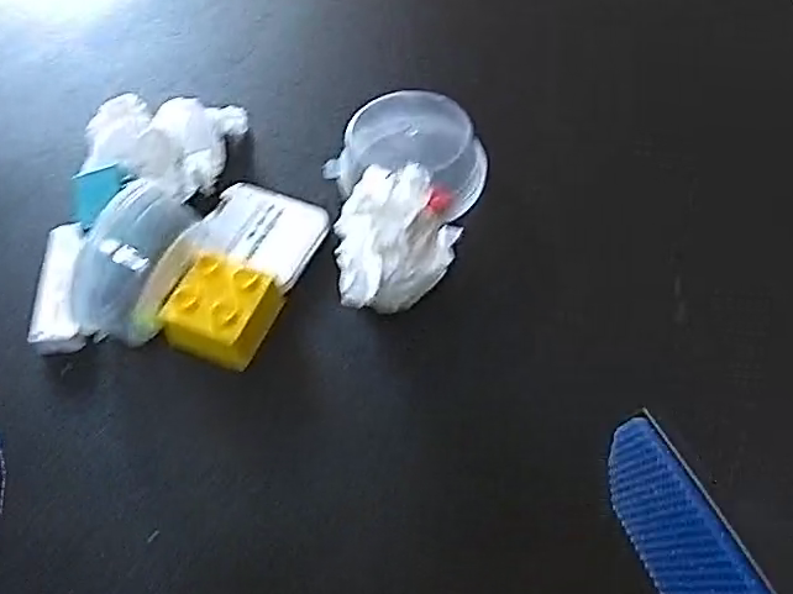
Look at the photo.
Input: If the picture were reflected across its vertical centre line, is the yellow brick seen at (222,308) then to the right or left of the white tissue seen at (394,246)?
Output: right
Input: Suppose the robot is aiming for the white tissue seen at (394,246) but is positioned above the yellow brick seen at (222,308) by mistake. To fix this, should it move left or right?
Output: right
